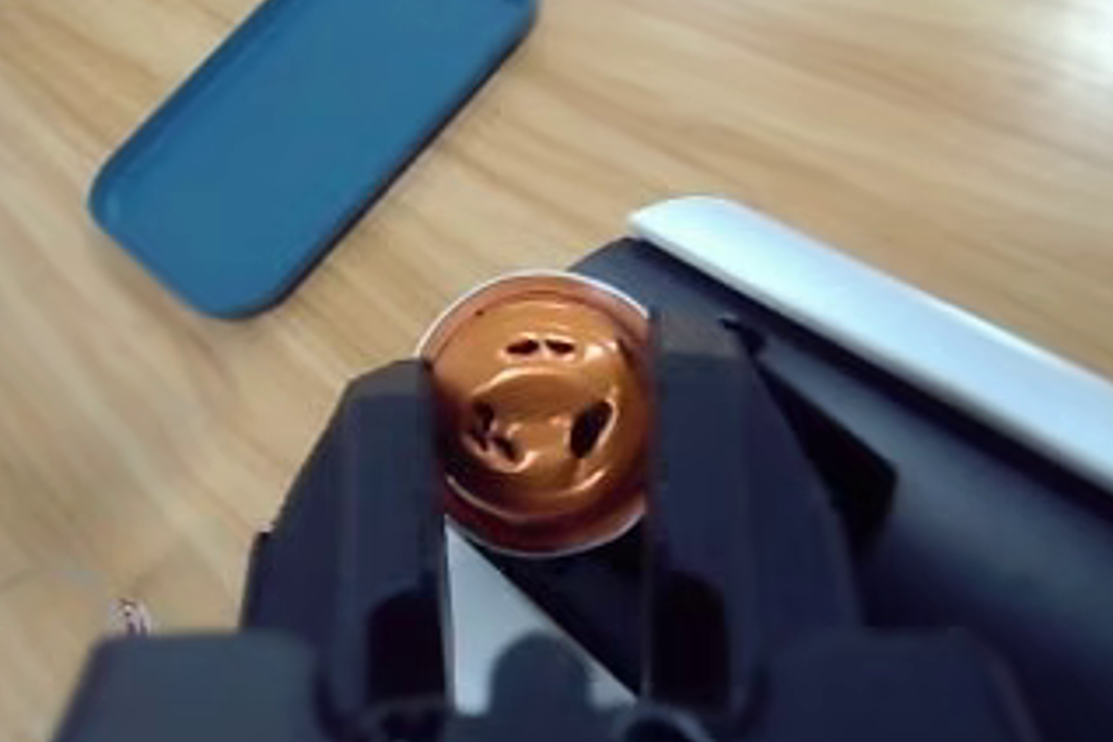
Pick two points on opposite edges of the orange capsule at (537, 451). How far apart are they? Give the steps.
Actual size: about 3.1 cm
Opposite edges: (537, 274), (537, 554)
Size in the image = 554 - 274 = 280 px
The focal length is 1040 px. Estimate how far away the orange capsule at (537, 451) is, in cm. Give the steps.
Depth = focal length * actual size / size in the image = 1040 * 3.1 / 280 = 11.5 cm
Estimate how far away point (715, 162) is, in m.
0.434
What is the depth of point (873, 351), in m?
0.127
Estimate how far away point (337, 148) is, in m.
0.521
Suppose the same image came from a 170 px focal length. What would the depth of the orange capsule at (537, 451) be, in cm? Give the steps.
Depth = focal length * actual size / size in the image = 170 * 3.1 / 280 = 1.9 cm
